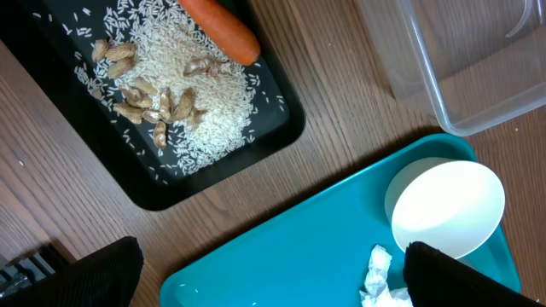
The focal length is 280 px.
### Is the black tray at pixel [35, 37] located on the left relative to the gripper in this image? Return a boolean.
true

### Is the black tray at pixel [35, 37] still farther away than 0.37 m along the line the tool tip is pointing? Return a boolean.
false

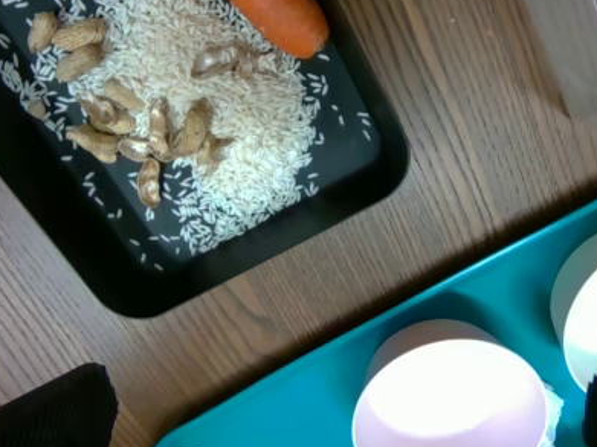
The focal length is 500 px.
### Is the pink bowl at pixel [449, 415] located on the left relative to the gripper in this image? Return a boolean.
false

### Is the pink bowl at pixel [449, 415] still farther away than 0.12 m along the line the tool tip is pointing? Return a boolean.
true

